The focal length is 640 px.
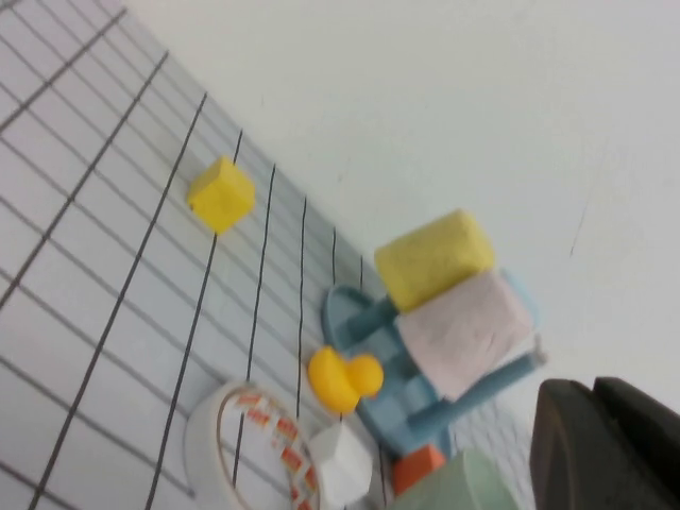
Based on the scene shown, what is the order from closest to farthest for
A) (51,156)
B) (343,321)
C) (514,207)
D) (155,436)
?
1. (155,436)
2. (51,156)
3. (343,321)
4. (514,207)

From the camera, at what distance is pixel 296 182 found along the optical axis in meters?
0.644

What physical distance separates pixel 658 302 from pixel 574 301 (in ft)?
0.328

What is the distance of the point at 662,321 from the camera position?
0.776 meters

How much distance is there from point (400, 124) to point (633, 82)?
0.219 metres

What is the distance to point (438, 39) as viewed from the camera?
0.573m

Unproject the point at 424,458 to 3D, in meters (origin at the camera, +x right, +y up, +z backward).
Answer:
(0.061, -0.148, -0.486)

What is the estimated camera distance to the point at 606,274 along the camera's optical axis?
732 millimetres

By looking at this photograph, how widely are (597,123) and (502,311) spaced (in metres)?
0.264

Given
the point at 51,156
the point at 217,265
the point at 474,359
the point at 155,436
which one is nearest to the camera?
the point at 155,436

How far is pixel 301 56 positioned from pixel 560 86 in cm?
24.1

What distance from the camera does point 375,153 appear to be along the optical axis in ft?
2.072

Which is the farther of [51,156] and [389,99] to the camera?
[389,99]

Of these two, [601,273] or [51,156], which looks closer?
[51,156]

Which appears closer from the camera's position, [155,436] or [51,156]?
[155,436]

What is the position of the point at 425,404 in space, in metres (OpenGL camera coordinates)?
(0.072, -0.125, -0.562)

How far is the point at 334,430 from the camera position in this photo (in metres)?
0.404

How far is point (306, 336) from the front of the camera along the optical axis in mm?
483

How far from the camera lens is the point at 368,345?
0.540 metres

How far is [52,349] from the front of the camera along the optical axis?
0.276 metres

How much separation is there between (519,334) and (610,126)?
272 millimetres

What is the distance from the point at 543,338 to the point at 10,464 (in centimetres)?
66.3

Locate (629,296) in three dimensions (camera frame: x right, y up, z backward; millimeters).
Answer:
(331, -42, -752)
